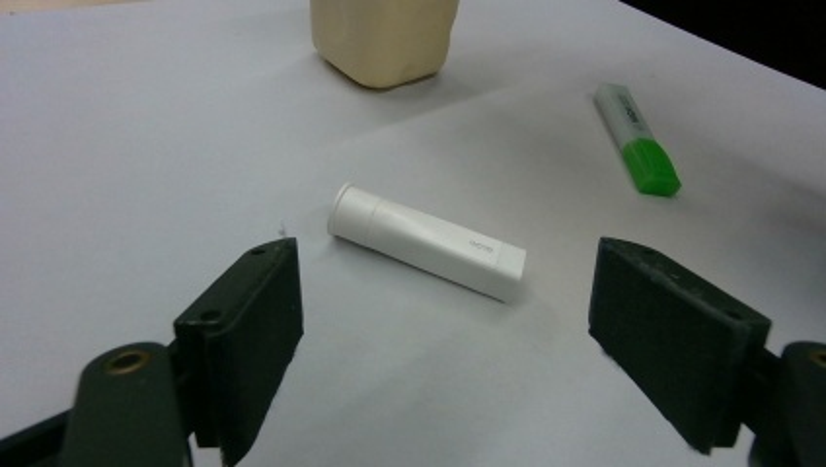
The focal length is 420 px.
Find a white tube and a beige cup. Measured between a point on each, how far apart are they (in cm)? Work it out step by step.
White tube: pixel (425, 242), depth ≈ 18.7 cm
Beige cup: pixel (384, 39), depth ≈ 26.8 cm
Difference in the image plane ≈ 12.9 cm
Depth difference = 26.8 - 18.7 = 8.1 cm
Distance = sqrt(difference in the image plane^2 + depth difference^2) = sqrt(12.9^2 + 8.1^2) = 15.2 cm
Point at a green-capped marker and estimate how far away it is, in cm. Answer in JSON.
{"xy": [636, 137], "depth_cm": 28.4}
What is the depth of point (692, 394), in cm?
7.2
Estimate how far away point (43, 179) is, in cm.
20.4
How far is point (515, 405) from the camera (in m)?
0.16
